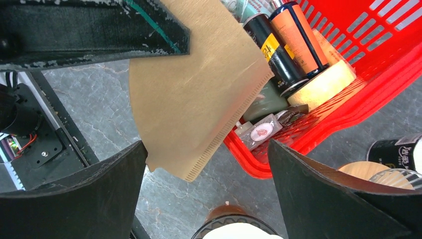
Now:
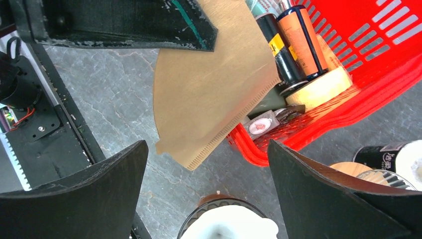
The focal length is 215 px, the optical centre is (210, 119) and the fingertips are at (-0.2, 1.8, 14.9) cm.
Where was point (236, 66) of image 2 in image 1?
[220, 68]
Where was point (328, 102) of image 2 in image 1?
[331, 100]
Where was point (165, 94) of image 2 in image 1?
[146, 106]
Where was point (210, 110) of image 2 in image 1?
[199, 118]
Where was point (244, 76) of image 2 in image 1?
[230, 78]
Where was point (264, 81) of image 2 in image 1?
[255, 80]
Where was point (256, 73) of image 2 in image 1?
[244, 74]
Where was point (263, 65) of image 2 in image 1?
[251, 64]
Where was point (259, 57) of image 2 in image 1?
[244, 55]
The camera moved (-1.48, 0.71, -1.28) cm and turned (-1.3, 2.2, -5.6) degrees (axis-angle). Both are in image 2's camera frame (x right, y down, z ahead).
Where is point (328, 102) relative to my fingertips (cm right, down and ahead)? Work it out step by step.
In image 1: (331, 100)
Lens distortion: small
Without the rotation = (331, 100) rotated by (1.3, -2.2, 5.6) degrees = (322, 107)
Disparity in x = 322 - 328 = -6 px, too small to triangulate
Depth by eye ≈ 31.8 cm
Right of the camera ≈ 17.6 cm
Down from the camera ≈ -2.6 cm
Offset = (right, down, depth) - fingertips = (17.6, -2.6, 31.8) - (-0.2, 1.8, 14.9) = (17.8, -4.4, 16.9) cm
If I closed now, would that point be between the fingertips? no
